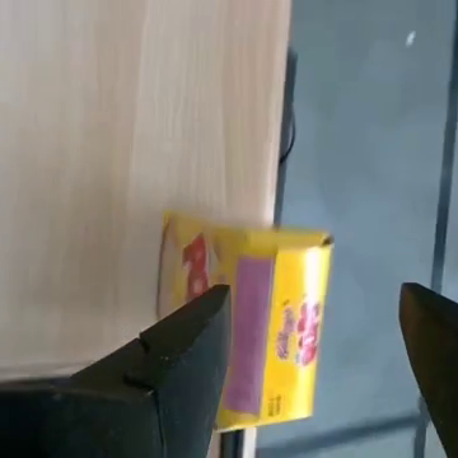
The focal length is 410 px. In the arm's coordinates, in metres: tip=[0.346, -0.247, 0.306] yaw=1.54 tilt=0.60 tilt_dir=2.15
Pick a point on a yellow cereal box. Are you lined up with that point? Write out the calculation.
Yellow cereal box: pixel (261, 318)
Going straight down, the gripper lands at: (257, 280)
Error right in the picture: about 0.001 m
Error up in the picture: about -0.014 m
Picture right, in the arm's axes = (cos(yaw), sin(yaw)) = (cos(1.54), sin(1.54)) = (0.031, 1.000)
Picture up, in the arm's axes = (-sin(yaw), cos(yaw)) = (-1.000, 0.031)
Move = error right * picture right + error up * picture up = 0.001 * (0.031, 1.000) + (-0.014) * (-1.000, 0.031) = (0.014, 0.001) m
Goal = tip + move = (0.346, -0.247) + (0.014, 0.001) = (0.360, -0.246) m
Distance to move = sqrt(0.014^2 + 0.001^2) = 0.014 m
Lined up (within 0.02 m)? 0.014 < 0.02, so yes
